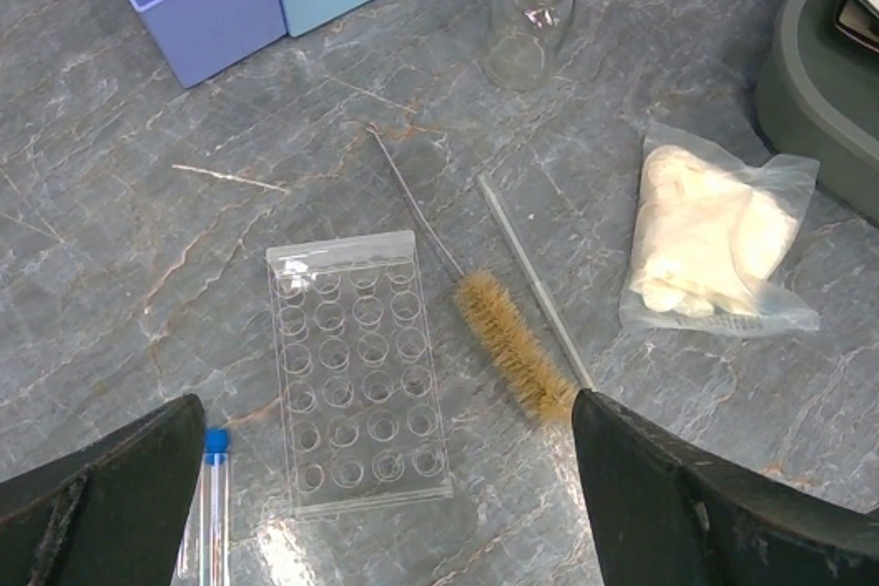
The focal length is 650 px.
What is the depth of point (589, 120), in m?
0.383
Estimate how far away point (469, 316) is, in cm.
34.3
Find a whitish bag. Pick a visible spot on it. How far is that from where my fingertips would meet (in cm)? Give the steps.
Where the fingertips would meet: pixel (387, 411), depth ≈ 14.9 cm
Whitish bag: pixel (720, 219), depth ≈ 34.4 cm
Forward = object depth - fingertip depth = 34.4 - 14.9 = 19.5 cm
Right of the fingertips ≈ 17.5 cm
Down from the fingertips ≈ -7.7 cm
Distance = √(forward² + right² + down²) = √(19.5² + 17.5² + (-7.7)²) = 27.3 cm
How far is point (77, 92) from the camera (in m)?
0.384
